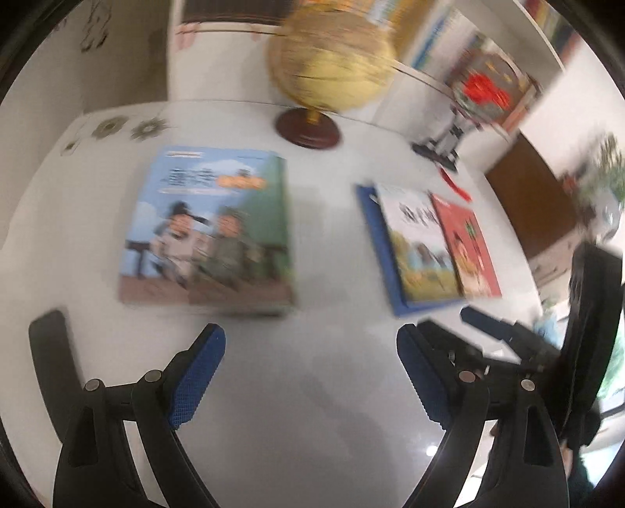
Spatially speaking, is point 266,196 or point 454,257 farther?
point 454,257

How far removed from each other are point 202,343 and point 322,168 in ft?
1.17

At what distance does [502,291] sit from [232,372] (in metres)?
0.53

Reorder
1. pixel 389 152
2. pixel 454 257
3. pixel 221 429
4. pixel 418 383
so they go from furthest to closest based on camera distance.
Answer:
pixel 389 152 → pixel 454 257 → pixel 221 429 → pixel 418 383

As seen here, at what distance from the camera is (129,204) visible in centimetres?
25.5

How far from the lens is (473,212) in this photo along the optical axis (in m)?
0.48

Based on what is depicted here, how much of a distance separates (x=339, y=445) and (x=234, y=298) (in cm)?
19.0

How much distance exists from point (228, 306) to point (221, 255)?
0.05 m

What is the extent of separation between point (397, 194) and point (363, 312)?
9.24 inches

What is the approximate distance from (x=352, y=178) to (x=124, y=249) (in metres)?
0.37

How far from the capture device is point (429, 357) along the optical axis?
0.08 m

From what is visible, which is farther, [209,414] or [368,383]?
[368,383]

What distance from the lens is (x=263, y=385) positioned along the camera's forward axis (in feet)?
0.70

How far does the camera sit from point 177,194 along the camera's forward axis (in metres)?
0.23

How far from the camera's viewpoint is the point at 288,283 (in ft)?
0.74

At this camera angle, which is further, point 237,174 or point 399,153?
point 399,153

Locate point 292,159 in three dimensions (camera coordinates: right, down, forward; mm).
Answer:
(-28, -168, 376)

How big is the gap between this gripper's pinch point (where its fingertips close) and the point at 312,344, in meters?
0.13

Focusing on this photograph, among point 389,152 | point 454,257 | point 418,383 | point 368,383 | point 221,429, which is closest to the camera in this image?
point 418,383

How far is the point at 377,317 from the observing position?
284mm

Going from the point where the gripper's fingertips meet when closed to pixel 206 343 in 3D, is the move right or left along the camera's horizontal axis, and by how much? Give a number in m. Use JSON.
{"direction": "left", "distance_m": 0.044}

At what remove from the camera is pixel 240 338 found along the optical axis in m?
0.23

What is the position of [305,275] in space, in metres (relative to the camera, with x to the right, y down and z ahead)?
(-0.005, 0.018, 0.284)

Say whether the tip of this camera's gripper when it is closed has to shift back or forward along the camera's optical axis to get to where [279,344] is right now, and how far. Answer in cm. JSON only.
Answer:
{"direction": "forward", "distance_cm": 10.7}

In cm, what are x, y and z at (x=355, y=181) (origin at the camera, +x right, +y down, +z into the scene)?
(7.8, -13.5, 39.2)

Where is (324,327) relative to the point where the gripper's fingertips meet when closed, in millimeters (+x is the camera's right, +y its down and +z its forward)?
(17, 40, 130)

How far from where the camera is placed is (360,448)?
20.1cm
